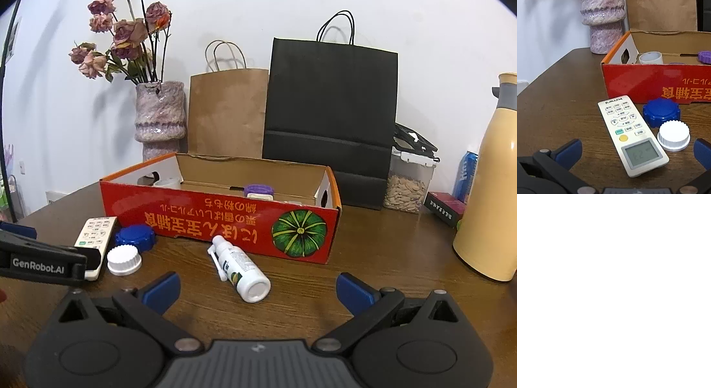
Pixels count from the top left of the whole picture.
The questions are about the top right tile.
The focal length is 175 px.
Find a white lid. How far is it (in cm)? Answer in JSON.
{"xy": [674, 135], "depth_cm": 20.1}
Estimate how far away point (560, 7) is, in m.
0.551
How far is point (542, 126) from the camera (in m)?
0.254
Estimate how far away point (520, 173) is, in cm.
6.0
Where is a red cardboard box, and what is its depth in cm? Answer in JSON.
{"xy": [698, 83], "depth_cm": 24.7}
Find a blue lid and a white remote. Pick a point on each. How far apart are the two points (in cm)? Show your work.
Blue lid: pixel (661, 111), depth ~ 23.8 cm
White remote: pixel (631, 132), depth ~ 20.8 cm
Gap in the image plane ~ 4.6 cm
Depth gap = 23.8 - 20.8 = 3.0 cm
Straight-line distance = sqrt(gap in the image plane**2 + depth gap**2) = sqrt(4.6**2 + 3.0**2) = 5.5 cm
